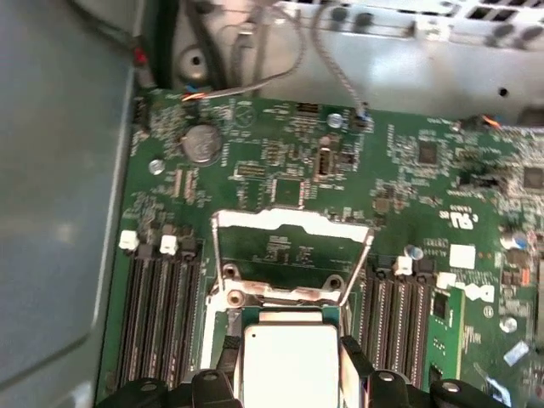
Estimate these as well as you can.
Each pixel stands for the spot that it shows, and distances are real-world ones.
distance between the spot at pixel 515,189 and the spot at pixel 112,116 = 0.216 m
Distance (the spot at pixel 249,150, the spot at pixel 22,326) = 0.126 m
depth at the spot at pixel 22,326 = 0.121 m
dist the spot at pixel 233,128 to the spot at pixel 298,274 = 0.087 m
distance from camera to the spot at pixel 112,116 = 0.169 m
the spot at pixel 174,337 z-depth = 0.175 m
